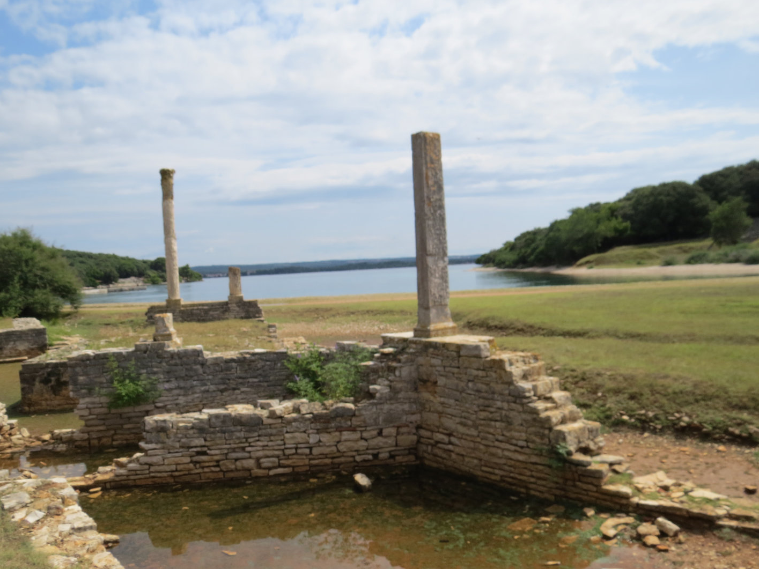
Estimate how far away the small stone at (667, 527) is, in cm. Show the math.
Edge pixels: (655, 520), (677, 534)
True span ≈ 29.7 cm
Span in the image = √((677 - 655)² + (534 - 520)²) = 26 px
Focal length ≈ 560 px
Depth = focal length · true span / span in the image = 560 · 29.7 / 26 = 639.7 cm
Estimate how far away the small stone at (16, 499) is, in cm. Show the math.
Edge pixels: (2, 505), (30, 496)
True span ≈ 34.1 cm
Span in the image = √((30 - 2)² + (505 - 496)²) = 29 px
Depth = focal length · true span / span in the image = 560 · 34.1 / 29 = 658.5 cm
